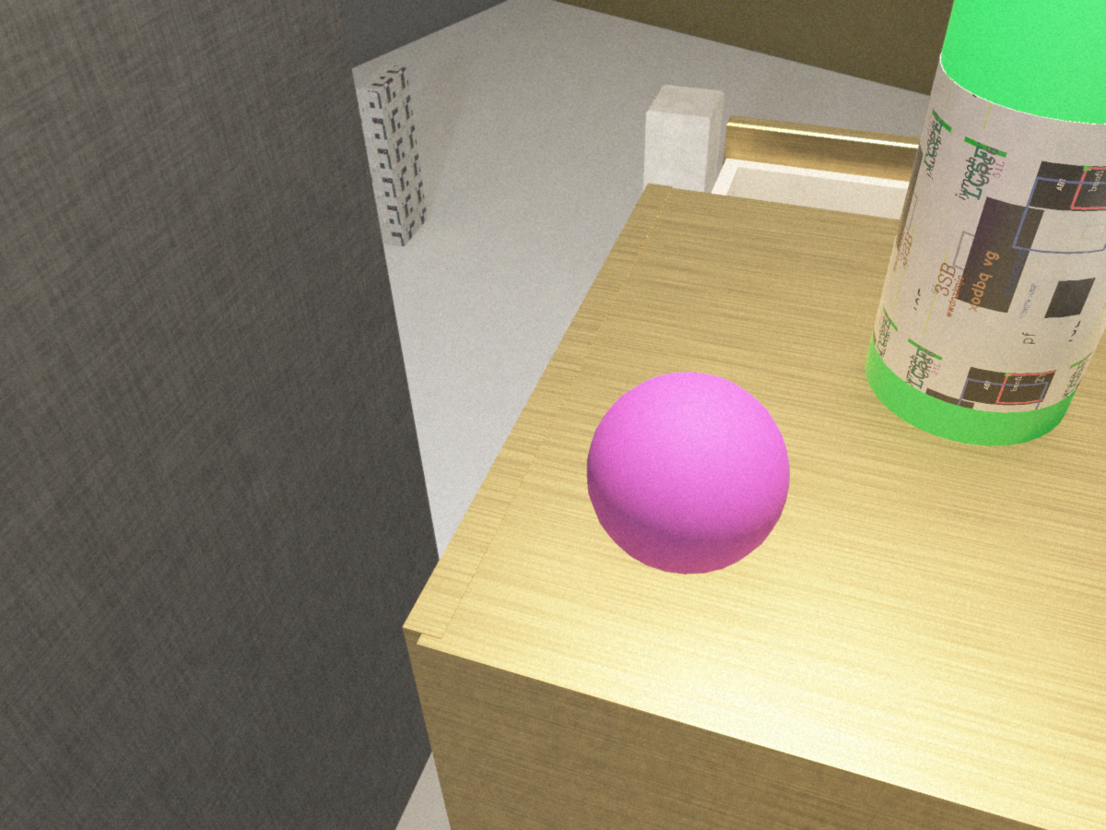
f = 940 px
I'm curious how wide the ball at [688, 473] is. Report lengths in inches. roughly 2.1 inches
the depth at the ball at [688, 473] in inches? roughly 9.3 inches
